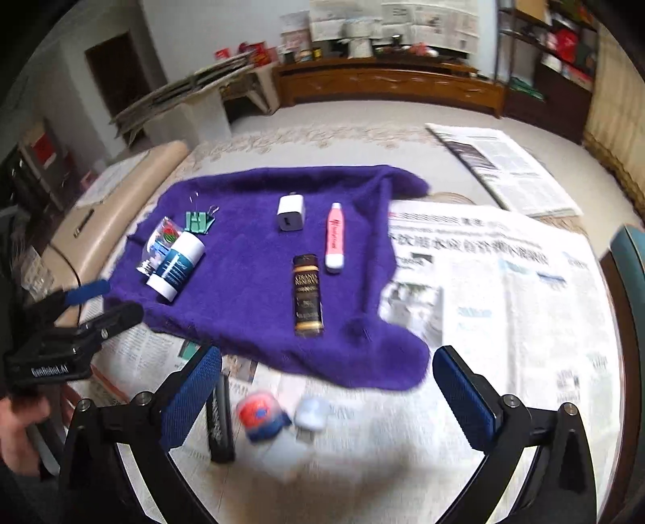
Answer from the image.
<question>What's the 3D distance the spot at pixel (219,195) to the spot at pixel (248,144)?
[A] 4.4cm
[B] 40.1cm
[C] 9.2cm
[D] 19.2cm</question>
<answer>D</answer>
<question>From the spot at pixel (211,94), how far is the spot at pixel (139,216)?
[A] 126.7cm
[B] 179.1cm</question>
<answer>A</answer>
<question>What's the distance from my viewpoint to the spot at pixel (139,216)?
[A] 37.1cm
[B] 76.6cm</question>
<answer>A</answer>
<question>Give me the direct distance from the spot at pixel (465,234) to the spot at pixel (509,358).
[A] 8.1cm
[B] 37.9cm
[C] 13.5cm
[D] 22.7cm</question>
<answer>C</answer>
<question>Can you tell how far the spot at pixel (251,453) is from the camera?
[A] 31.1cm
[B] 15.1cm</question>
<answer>B</answer>
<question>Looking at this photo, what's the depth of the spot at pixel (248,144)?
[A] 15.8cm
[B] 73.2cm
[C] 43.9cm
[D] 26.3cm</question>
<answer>C</answer>
